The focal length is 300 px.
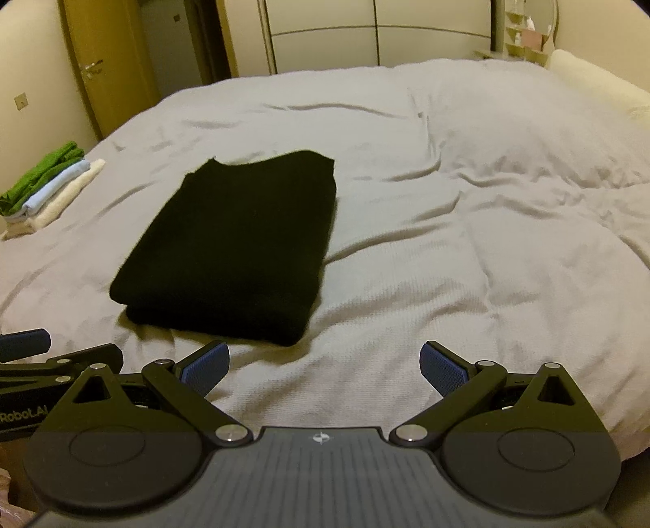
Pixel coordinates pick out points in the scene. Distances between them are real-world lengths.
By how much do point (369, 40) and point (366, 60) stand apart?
0.164m

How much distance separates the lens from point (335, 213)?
1.201ft

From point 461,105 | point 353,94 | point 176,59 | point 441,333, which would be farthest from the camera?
point 176,59

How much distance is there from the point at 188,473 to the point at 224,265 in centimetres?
23.0

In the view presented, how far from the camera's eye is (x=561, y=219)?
12.40 inches

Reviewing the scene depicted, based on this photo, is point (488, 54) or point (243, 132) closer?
point (243, 132)

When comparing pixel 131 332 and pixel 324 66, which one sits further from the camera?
pixel 324 66

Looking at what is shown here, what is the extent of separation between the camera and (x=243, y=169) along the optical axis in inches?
14.50

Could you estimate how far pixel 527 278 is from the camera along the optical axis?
26.2 centimetres

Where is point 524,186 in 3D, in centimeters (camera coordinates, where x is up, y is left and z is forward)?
(14.0, -30.7, 37.8)

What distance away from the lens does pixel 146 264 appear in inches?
10.57

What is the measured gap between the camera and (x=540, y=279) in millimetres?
256

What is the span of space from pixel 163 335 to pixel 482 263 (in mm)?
340

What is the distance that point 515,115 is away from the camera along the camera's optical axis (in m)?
0.452

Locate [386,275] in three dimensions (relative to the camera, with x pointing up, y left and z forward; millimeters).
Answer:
(1, -59, 285)

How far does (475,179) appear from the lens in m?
0.428

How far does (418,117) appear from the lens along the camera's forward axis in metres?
0.628

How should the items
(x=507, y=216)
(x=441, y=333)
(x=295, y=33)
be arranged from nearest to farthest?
1. (x=441, y=333)
2. (x=507, y=216)
3. (x=295, y=33)

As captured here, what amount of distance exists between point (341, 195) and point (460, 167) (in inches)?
9.07

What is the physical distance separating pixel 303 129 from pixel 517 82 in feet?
1.955

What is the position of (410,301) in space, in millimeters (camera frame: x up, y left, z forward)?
(-23, -77, 266)

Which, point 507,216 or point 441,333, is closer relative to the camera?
point 441,333

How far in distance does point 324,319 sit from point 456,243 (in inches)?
6.97
